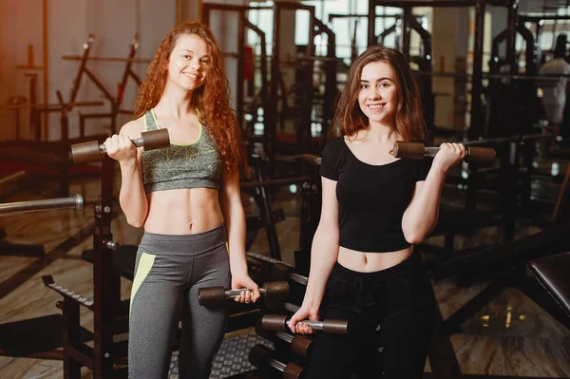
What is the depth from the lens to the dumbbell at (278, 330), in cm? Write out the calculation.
Edge pixels: (259, 319), (310, 344)
Physical size across the view ≈ 17.4 cm
Apparent size = √((310 − 259)² + (344 − 319)²) = 57 px
Focal length ≈ 720 px
Distance = focal length × physical size / apparent size = 720 × 17.4 / 57 = 219.8 cm
